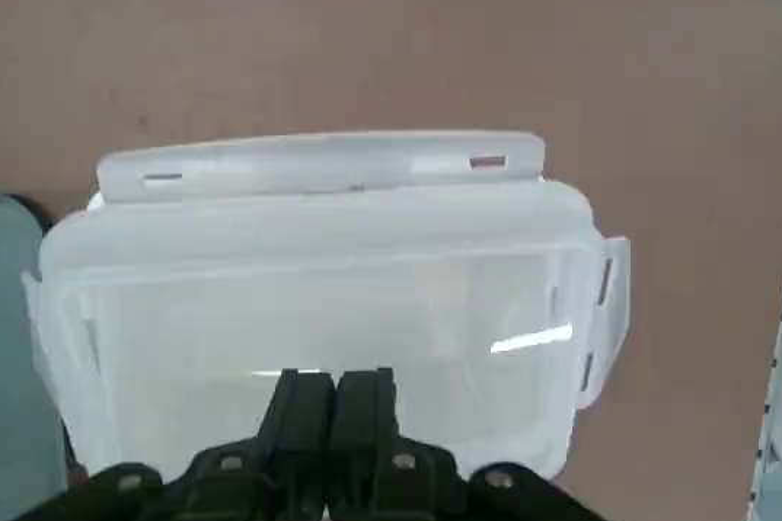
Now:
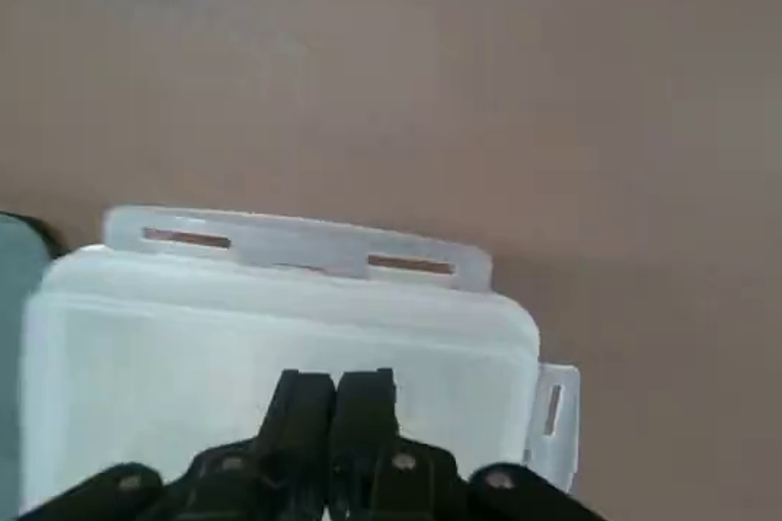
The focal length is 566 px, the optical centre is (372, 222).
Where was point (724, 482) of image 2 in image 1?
[711, 329]
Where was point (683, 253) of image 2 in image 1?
[650, 127]
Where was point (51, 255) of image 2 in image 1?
[45, 229]
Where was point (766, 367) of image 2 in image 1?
[732, 219]
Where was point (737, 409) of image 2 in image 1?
[713, 261]
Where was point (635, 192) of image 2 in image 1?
[601, 76]
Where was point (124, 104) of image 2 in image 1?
[94, 58]
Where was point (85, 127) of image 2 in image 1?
[55, 88]
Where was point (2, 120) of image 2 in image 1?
out of view
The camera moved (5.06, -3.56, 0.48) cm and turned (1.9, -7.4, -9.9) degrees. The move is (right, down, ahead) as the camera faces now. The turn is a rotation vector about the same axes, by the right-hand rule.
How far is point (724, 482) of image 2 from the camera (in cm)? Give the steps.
Same point in image 1: (711, 329)
Lens distortion: small
Corrected for the turn = (711, 329) rotated by (-1.9, 7.4, 9.9) degrees = (794, 429)
Disparity in x = 794 - 724 = 70 px
Pixels from centre = 794 - 372 = 422 px
Depth = (focal length * move right - pixels from centre * move ahead) / disparity = (566 * 5.06 - 422 * 0.48) / 70 = (2863.96 - 202.56) / 70 = 2661.4 / 70 = 38.0 cm
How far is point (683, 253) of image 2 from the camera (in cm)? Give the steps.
Same point in image 1: (650, 127)
Lens distortion: small
Corrected for the turn = (650, 127) rotated by (-1.9, 7.4, 9.9) degrees = (758, 199)
Disparity in x = 758 - 683 = 75 px
Pixels from centre = 758 - 372 = 386 px
Depth = (focal length * move right - pixels from centre * move ahead) / disparity = (566 * 5.06 - 386 * 0.48) / 75 = (2863.96 - 185.28) / 75 = 2678.68 / 75 = 35.7 cm
